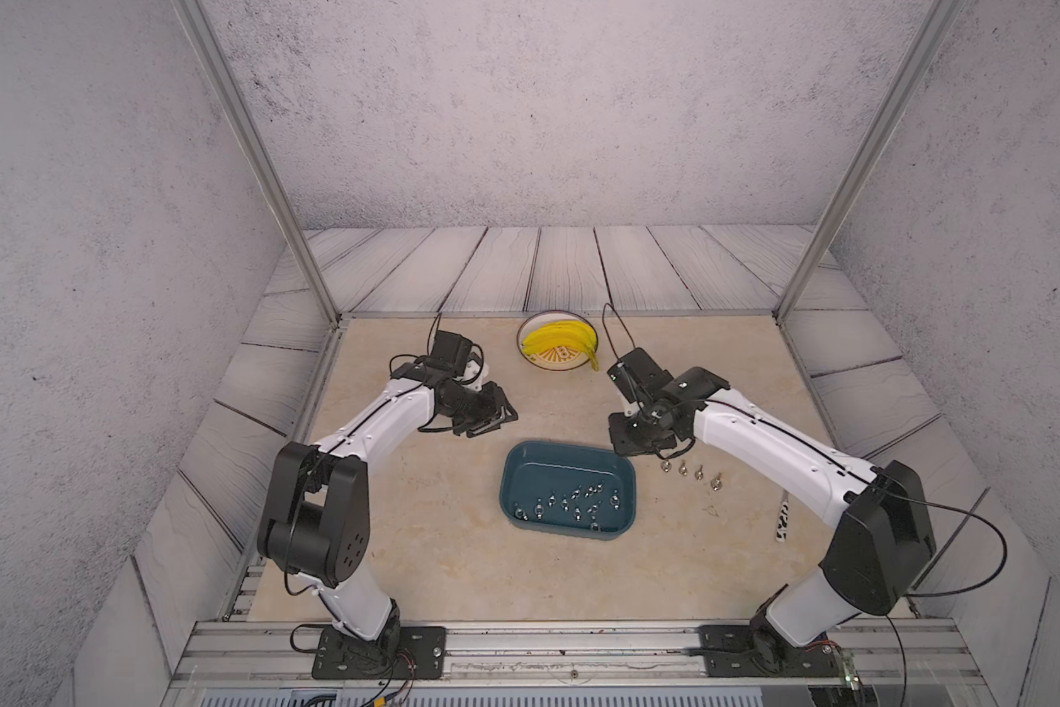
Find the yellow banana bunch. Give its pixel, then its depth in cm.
(577, 335), 111.8 cm
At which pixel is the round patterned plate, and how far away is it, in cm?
(553, 359), 113.4 cm
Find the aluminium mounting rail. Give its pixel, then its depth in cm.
(872, 655), 75.3 cm
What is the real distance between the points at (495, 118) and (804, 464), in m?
0.777
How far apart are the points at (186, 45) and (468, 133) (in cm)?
46.6
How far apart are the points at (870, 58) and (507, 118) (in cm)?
64.0
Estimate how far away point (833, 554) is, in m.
0.464
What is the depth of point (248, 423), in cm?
91.7
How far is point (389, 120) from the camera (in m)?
0.905
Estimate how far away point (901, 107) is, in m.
0.854
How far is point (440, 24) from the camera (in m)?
0.784
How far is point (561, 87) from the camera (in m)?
0.865
